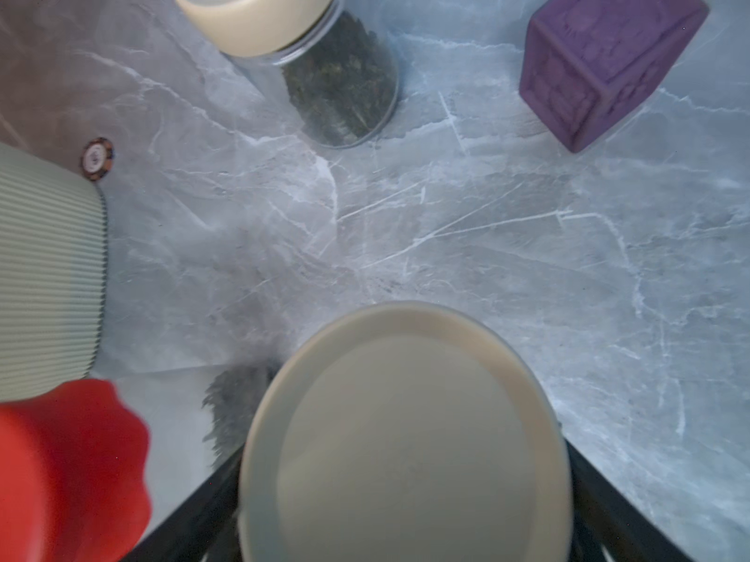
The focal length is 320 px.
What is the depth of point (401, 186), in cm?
22.4
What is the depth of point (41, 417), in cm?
10.2
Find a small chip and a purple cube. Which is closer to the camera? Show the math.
Small chip: pixel (96, 157), depth ≈ 30.4 cm
Purple cube: pixel (609, 68), depth ≈ 14.8 cm
Compare the depths: 14.8 < 30.4
Closer: purple cube
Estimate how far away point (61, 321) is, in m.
0.252
